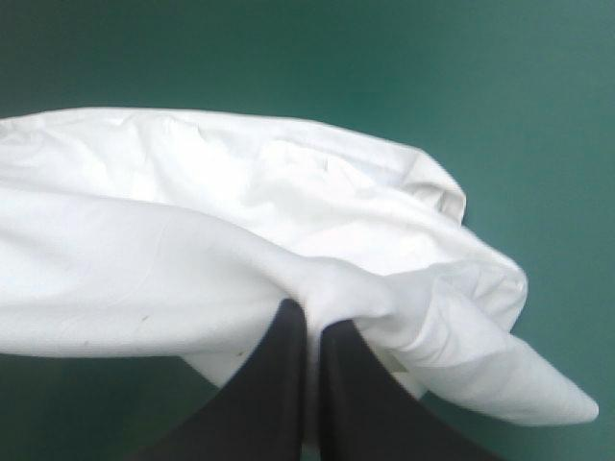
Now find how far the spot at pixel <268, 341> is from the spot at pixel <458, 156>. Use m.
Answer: around 0.302 m
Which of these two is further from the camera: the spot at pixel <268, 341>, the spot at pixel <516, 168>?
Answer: the spot at pixel <516, 168>
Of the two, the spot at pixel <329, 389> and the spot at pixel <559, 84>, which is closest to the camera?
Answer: the spot at pixel <329, 389>
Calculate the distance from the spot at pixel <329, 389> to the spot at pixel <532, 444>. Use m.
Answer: around 0.264 m
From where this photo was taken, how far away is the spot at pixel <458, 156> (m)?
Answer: around 0.362 m
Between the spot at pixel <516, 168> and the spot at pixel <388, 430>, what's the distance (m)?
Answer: around 0.317 m
